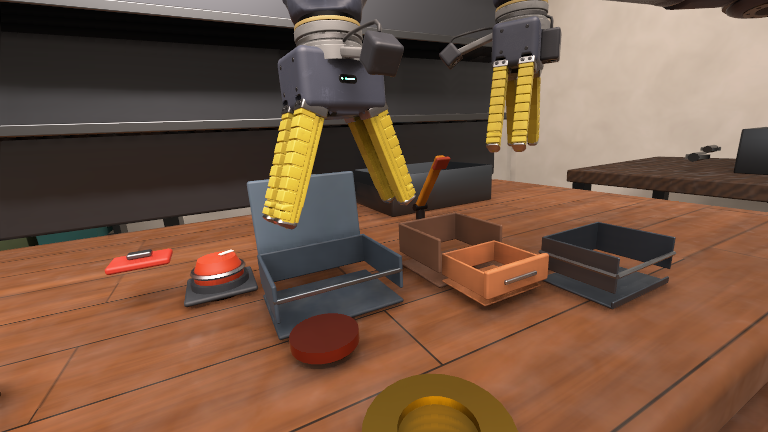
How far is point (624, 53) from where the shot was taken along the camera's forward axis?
10.081ft

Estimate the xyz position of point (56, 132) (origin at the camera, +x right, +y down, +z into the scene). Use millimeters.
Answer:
(-693, -177, 699)

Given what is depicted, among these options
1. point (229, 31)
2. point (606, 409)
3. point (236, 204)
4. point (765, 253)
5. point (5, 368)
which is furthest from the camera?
point (236, 204)

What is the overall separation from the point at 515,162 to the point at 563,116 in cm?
83.2

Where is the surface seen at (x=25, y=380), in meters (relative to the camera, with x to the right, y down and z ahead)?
(-0.353, 0.162, 0.325)

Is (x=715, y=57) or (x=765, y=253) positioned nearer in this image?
(x=765, y=253)

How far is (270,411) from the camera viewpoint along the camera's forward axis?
27.2 cm

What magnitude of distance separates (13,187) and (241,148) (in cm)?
55.3

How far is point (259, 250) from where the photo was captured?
0.457 metres

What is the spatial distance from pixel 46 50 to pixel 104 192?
0.366 meters

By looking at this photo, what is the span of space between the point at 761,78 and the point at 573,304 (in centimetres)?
331.5

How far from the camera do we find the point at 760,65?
234.8 cm

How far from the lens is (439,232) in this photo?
0.579 m

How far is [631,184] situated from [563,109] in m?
2.171

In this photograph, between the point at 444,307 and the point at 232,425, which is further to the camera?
the point at 444,307

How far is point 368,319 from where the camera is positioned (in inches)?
15.77

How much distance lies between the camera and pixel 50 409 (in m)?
0.287

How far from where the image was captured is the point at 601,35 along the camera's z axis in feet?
10.564

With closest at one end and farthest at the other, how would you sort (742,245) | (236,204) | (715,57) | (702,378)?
1. (702,378)
2. (742,245)
3. (236,204)
4. (715,57)

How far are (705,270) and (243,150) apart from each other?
1.136m

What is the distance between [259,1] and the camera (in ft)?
3.330

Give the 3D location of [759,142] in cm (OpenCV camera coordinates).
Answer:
(181.8, -35.6, 159.9)

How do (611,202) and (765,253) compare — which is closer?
(765,253)
